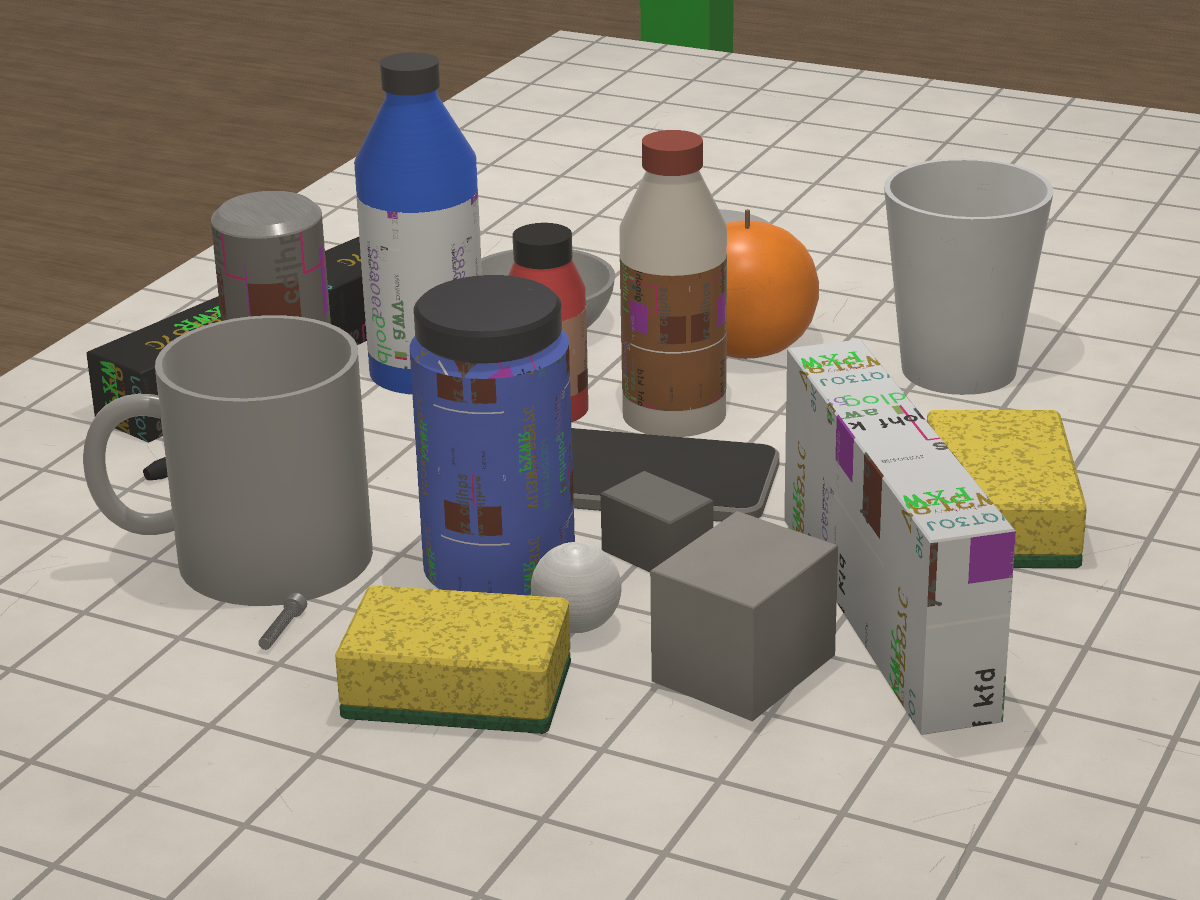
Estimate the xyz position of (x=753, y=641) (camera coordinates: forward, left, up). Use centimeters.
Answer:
(97.0, -6.2, -7.8)

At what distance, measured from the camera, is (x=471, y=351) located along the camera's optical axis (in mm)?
1014

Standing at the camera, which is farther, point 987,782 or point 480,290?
point 480,290

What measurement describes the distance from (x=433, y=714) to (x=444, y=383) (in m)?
0.142

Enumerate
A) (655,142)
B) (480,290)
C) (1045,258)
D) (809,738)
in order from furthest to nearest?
(1045,258) > (655,142) > (480,290) > (809,738)

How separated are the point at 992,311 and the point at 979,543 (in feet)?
1.022

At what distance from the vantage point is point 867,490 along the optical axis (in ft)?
3.299

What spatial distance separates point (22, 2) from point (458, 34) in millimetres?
923

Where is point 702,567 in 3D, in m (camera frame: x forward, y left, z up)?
(0.992, -0.043, -0.049)

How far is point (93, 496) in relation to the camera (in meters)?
1.084

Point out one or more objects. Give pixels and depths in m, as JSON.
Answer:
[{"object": "box", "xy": [900, 535], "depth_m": 0.970}, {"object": "sponge", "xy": [454, 659], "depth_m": 0.976}]

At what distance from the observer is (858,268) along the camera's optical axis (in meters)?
1.407

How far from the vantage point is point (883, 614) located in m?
1.005

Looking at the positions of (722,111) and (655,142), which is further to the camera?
(722,111)

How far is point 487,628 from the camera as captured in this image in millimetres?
996

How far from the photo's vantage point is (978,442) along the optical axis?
3.726 feet

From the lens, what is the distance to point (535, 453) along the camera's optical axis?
103.9cm

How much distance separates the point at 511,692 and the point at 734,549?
11.3 cm
